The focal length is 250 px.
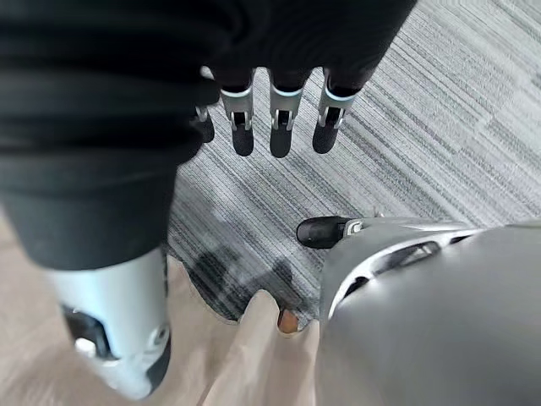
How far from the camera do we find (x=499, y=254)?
0.114 m

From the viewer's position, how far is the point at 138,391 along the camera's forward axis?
0.247ft

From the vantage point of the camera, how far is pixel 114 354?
0.066 meters

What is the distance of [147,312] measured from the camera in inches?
2.67

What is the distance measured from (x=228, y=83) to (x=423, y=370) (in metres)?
0.146

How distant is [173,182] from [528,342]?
119 mm

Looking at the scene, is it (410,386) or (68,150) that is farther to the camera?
(410,386)

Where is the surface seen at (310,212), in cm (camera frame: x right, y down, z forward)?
(10.3, 0.0, 55.8)

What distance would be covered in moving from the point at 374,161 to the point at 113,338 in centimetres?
57.5

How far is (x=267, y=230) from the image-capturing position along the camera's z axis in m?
0.568

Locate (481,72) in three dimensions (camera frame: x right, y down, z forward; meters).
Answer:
(0.461, -0.298, 0.533)

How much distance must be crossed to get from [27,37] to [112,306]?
0.178 feet

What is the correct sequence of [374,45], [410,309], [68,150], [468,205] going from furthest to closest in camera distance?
1. [468,205]
2. [410,309]
3. [374,45]
4. [68,150]

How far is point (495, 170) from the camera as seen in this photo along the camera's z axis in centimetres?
51.5

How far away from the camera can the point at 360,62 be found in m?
0.078

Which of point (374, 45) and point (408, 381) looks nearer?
point (374, 45)

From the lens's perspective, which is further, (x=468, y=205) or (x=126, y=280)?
(x=468, y=205)

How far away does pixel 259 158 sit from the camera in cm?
58.1

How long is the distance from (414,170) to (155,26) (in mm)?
598

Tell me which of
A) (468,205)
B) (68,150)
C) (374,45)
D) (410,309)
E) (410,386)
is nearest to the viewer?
(68,150)

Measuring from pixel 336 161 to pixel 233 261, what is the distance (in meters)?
0.319

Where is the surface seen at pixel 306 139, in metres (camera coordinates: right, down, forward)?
(0.095, -0.165, 0.571)

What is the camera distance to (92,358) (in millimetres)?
65
